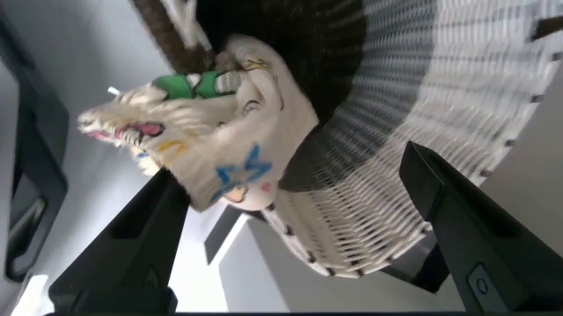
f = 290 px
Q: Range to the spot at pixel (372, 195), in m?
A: 0.355 metres
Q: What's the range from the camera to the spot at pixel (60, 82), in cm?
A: 52.5 centimetres
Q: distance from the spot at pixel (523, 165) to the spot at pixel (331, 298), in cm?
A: 63.3 centimetres
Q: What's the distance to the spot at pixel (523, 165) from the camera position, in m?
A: 0.726 metres
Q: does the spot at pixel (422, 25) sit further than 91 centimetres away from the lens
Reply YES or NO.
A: NO
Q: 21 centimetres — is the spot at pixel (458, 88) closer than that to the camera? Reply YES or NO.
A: NO
